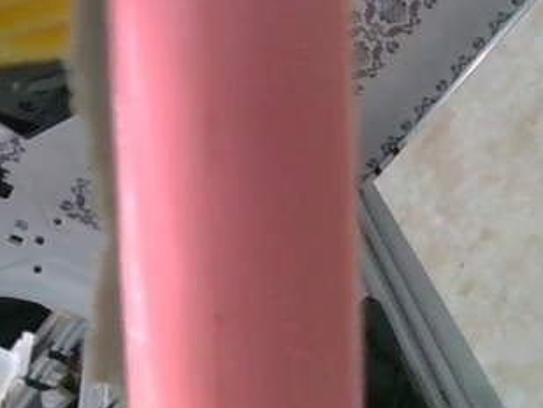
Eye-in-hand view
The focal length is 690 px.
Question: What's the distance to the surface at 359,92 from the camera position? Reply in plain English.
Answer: The depth is 30 inches.

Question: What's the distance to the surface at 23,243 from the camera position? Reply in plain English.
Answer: The depth is 17 inches.

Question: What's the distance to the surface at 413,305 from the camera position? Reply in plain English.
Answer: The depth is 23 inches.

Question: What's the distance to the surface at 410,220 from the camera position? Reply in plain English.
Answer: The depth is 26 inches.

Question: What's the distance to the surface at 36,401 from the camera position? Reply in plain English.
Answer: The depth is 55 inches.

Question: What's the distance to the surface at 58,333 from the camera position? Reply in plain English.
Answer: The depth is 53 inches.

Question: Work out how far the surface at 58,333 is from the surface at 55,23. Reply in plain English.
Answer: 54 inches

